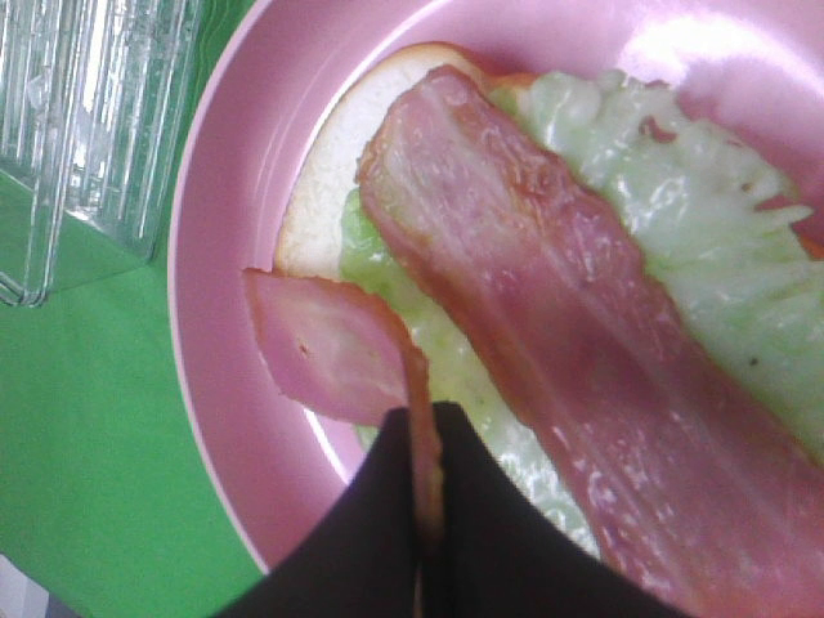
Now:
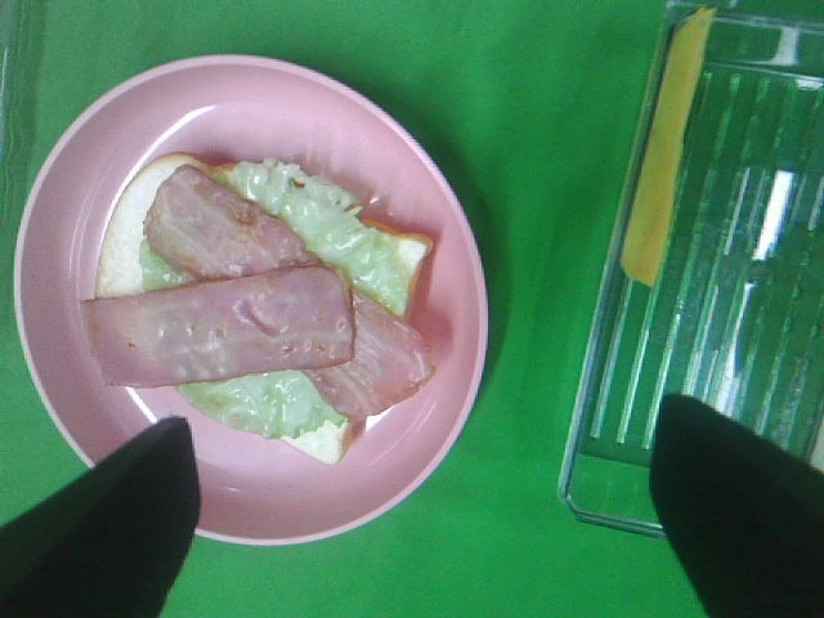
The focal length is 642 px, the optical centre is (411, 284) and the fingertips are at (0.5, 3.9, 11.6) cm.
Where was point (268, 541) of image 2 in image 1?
out of view
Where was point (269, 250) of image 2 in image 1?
[565, 256]
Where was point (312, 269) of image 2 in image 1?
[638, 327]
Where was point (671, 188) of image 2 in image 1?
out of view
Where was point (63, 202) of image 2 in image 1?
[255, 107]
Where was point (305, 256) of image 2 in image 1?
[639, 288]
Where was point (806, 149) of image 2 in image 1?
out of view
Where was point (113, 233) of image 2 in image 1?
[313, 169]
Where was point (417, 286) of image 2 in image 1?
out of view
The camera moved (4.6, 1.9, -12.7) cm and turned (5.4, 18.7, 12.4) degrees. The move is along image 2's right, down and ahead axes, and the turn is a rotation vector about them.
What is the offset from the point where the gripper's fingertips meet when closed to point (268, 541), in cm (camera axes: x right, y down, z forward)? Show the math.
Match in image 1: out of view, so can't triangulate
Depth by eye ≈ 28.4 cm
Right of the camera ≈ -6.3 cm
Down from the camera ≈ 11.2 cm
Offset = (right, down, depth) - fingertips = (-6.3, 11.2, 28.4) - (0.5, 3.9, 11.6) = (-6.8, 7.3, 16.8) cm
Between the fingers? no
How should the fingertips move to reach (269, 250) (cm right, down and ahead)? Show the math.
Match in image 1: (565, 256)
Lens distortion: small
With the camera's turn undone = (565, 256) rotated by (-5.4, -18.7, -12.4) degrees = (351, 307)
Shift in x = 351 - 269 = 82 px
Pixels from centre = 351 - 411 = -60 px
Depth = (focal length · move right - pixels from centre · move ahead) / shift = (642 · 4.6 - (-60) · (-12.7)) / 82 = (2953.2 - 762) / 82 = 2191.2 / 82 = 26.7 cm
Right of the camera = (x - centre x) · depth / focal length = (269 - 411) · 26.7 / 642 = -5.9 cm
Down from the camera = (y - centre y) · depth / focal length = (250 - 284) · 26.7 / 642 = -1.4 cm
Offset = (right, down, depth) - fingertips = (-5.9, -1.4, 26.7) - (0.5, 3.9, 11.6) = (-6.4, -5.3, 15.1) cm
Between the fingers? no
